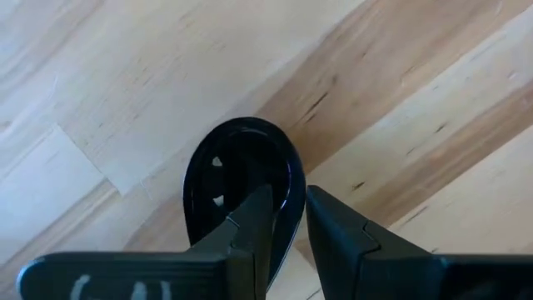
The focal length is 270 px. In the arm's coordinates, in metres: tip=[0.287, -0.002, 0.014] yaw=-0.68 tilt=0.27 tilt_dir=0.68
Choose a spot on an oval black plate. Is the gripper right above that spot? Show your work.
Oval black plate: at (237, 162)
Where the gripper would land: (292, 197)
Offset right in the picture ≈ -0.023 m
Offset up in the picture ≈ 0.015 m
Picture right, in the arm's axes = (cos(yaw), sin(yaw)) = (cos(-0.68), sin(-0.68)) = (0.778, -0.629)
Picture up, in the arm's axes = (-sin(yaw), cos(yaw)) = (0.629, 0.778)
Move = offset right · picture right + offset up · picture up = -0.023 · (0.778, -0.629) + 0.015 · (0.629, 0.778) = (-0.008, 0.026) m
New position = tip + move = (0.287, -0.002) + (-0.008, 0.026) = (0.279, 0.024) m
Distance to move = √((-0.008)² + 0.026²) = 0.027 m
Lined up (within 0.02 m)? 0.027 ≥ 0.02, so no
